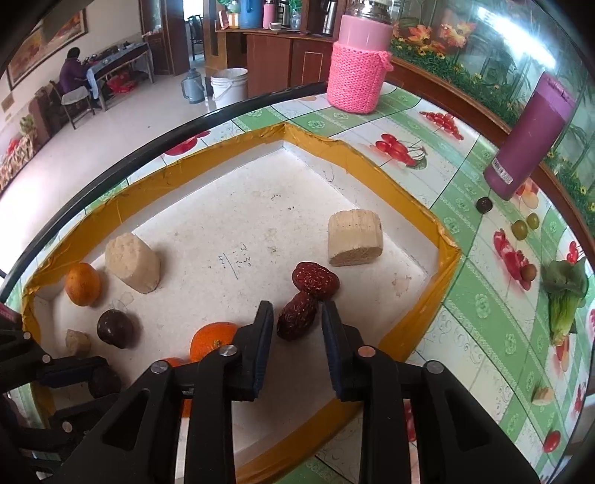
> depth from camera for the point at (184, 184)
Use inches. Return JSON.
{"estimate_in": 6.6}
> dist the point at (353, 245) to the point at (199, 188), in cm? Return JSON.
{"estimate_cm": 13.6}
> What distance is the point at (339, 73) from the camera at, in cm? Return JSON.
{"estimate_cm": 23.2}
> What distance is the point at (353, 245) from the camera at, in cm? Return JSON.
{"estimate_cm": 13.0}
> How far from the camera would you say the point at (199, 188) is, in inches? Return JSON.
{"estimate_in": 7.1}
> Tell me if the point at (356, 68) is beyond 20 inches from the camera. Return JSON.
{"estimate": false}
